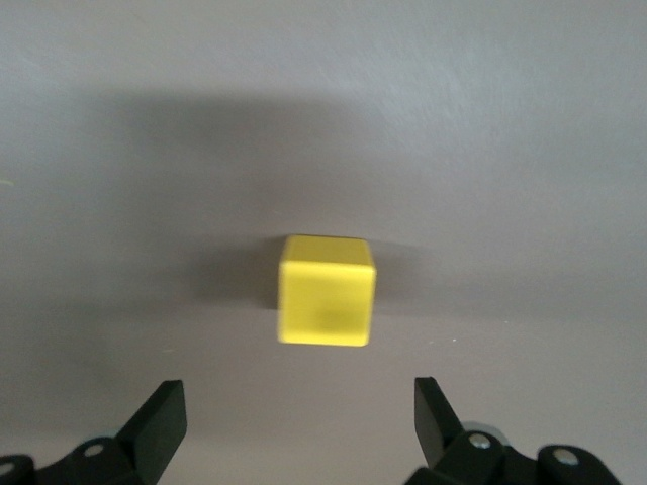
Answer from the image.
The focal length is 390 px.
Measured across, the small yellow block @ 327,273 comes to 5.0 cm.
